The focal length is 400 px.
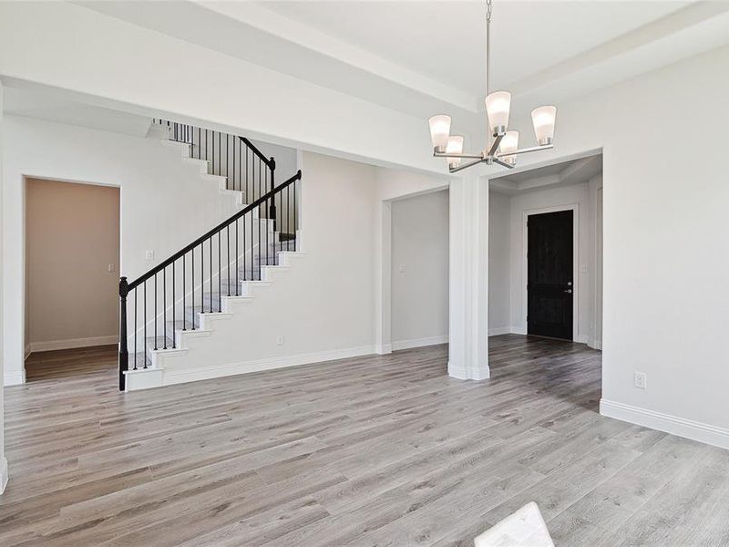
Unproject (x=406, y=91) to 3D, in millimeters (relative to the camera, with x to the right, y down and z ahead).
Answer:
(386, -1654, 3629)

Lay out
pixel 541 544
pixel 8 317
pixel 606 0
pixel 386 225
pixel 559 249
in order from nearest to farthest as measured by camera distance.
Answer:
pixel 541 544 < pixel 606 0 < pixel 8 317 < pixel 386 225 < pixel 559 249

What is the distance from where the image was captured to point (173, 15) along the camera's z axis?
8.47 feet

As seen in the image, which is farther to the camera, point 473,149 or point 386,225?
point 386,225

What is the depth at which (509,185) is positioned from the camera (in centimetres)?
755

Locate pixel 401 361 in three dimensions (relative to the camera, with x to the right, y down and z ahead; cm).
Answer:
(53, 125, 567)

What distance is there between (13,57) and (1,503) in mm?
2503

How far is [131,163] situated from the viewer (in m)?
5.32

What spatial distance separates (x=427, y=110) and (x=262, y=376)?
3.57 m

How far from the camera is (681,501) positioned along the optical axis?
86.6 inches

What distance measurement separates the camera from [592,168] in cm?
617

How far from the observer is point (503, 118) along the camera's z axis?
2261 mm

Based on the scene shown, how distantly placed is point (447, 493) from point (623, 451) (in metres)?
1.46

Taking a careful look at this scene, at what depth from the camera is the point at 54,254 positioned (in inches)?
260

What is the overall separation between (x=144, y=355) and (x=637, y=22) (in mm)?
5777

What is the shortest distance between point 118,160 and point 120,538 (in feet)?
15.7

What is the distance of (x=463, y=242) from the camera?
15.9 ft

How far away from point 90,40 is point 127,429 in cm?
283

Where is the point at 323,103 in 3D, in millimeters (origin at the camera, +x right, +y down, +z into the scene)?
(-369, -1515, 3560)

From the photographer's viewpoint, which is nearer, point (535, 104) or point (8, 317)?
point (535, 104)

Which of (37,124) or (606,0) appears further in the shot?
(37,124)

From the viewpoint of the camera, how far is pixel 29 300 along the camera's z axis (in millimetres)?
6285

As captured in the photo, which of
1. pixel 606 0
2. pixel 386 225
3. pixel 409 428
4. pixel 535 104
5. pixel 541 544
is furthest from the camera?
pixel 386 225
